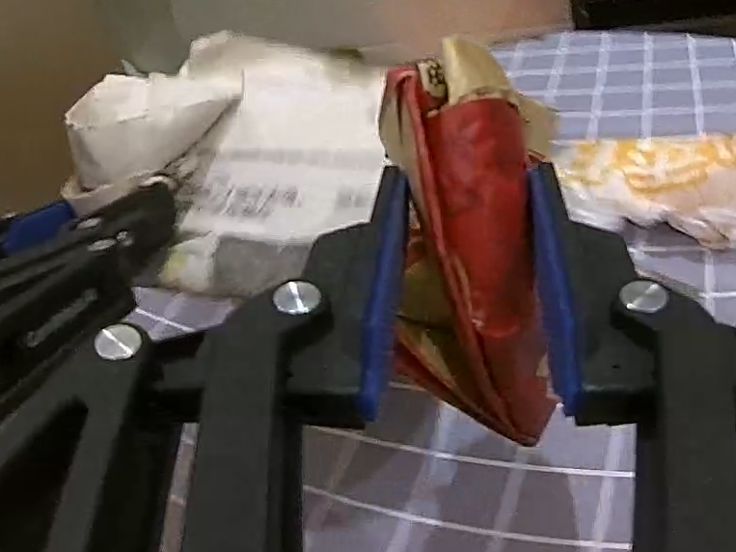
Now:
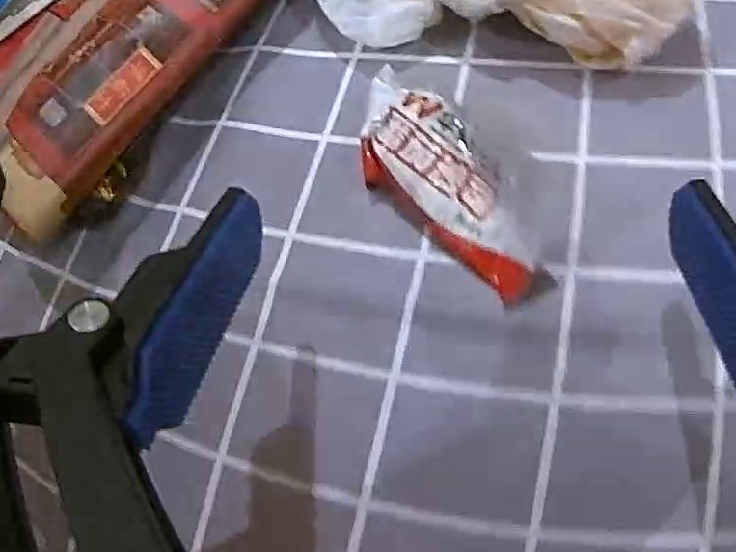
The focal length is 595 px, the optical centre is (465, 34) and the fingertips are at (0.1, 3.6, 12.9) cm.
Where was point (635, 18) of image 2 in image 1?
[735, 219]
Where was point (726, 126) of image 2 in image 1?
out of view
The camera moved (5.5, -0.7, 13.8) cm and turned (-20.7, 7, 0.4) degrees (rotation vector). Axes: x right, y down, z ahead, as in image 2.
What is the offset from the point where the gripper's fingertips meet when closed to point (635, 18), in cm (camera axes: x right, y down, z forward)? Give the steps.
Same point in image 1: (735, 219)
Lens distortion: too large to triangulate
Depth by eye ≈ 15.8 cm
Right of the camera = (x - centre x) · depth / focal length = (635 - 465) · 15.8 / 595 = 4.5 cm
Down from the camera = (y - centre y) · depth / focal length = (18 - 34) · 15.8 / 595 = -0.4 cm
From the fingertips = (right, down, depth) - fingertips = (4.5, -0.4, 15.8) - (0.1, 3.6, 12.9) = (4.4, -4.0, 2.9) cm
Between the fingers? no
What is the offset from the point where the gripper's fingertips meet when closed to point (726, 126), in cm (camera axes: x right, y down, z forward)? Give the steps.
Same point in image 1: out of view, so can't triangulate
Depth by eye ≈ 15.6 cm
Right of the camera ≈ 7.4 cm
Down from the camera ≈ 2.6 cm
From the fingertips = (right, down, depth) - fingertips = (7.4, 2.6, 15.6) - (0.1, 3.6, 12.9) = (7.3, -1.0, 2.7) cm
Between the fingers? no
